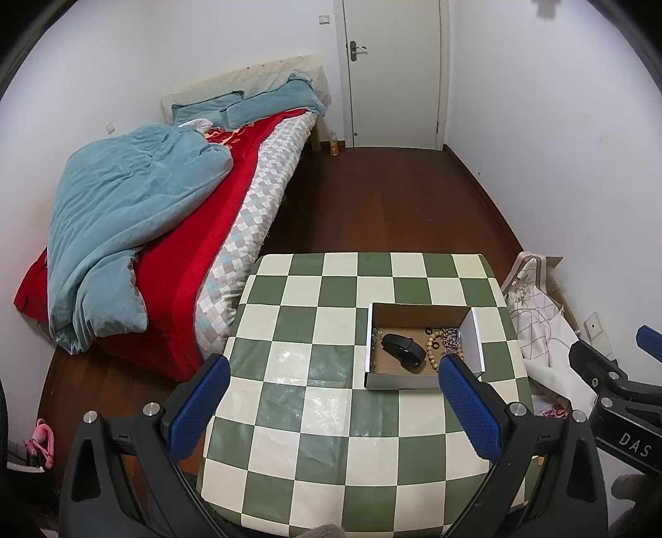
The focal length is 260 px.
the bed located at (166, 214) vs the closed white door located at (393, 74) farther	the closed white door
deeper of the surface at (127, 211) and the green-and-white checkered table located at (331, 414)	the surface at (127, 211)
estimated depth of the surface at (396, 157)	1983 mm
direct distance the closed white door located at (393, 74)–the open cardboard box located at (475, 337)	2212 mm
the open cardboard box located at (475, 337)-to-surface at (411, 271) depth gap	184 mm
the surface at (407, 294) z-depth	502 mm
closest to lens, the surface at (322, 160) or the surface at (356, 422)	the surface at (356, 422)
the surface at (393, 283) camera distance	522 mm
